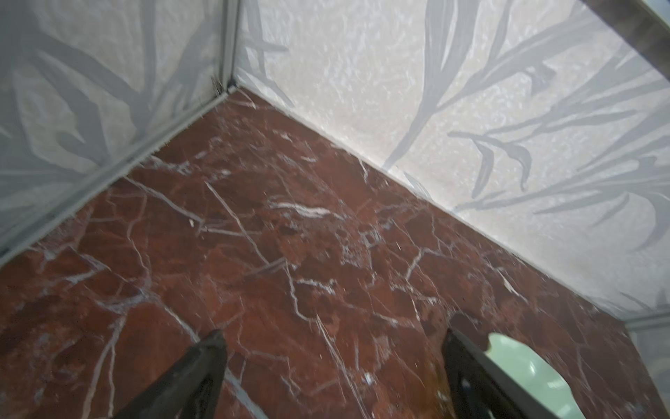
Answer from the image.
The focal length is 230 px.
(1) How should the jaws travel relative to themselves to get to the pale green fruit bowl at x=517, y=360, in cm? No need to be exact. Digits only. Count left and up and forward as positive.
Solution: -26, -24, 14
